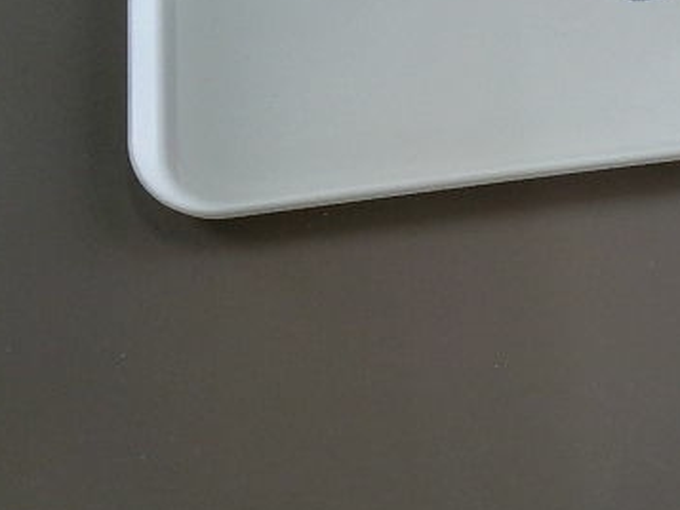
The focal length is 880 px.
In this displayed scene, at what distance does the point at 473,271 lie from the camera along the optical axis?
0.960 ft

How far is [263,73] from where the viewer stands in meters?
0.332

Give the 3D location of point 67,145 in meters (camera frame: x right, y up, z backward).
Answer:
(-0.099, 0.040, -0.339)

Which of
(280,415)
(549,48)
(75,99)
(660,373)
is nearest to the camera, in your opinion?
(660,373)

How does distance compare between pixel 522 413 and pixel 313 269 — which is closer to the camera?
pixel 522 413

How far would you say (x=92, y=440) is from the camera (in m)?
0.300

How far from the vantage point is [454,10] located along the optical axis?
325 mm

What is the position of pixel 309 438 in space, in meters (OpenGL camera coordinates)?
(-0.010, -0.060, -0.285)

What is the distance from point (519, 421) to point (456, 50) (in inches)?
5.32

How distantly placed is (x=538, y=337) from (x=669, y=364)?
4.2cm

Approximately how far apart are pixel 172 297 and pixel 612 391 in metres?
0.152

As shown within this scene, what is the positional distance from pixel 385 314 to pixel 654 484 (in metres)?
0.102

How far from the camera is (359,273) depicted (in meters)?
0.300

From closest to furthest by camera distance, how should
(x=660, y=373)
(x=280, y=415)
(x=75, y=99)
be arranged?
(x=660, y=373) < (x=280, y=415) < (x=75, y=99)

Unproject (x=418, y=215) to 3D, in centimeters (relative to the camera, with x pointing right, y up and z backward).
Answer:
(2.7, 1.3, -30.3)

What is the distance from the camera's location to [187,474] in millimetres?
289

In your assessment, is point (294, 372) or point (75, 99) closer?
point (294, 372)

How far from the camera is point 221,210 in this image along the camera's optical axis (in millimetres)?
310

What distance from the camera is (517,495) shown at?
0.266 m

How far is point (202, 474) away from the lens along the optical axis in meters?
0.288

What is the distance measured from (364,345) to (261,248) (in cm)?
5.1

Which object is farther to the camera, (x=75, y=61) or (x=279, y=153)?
(x=75, y=61)
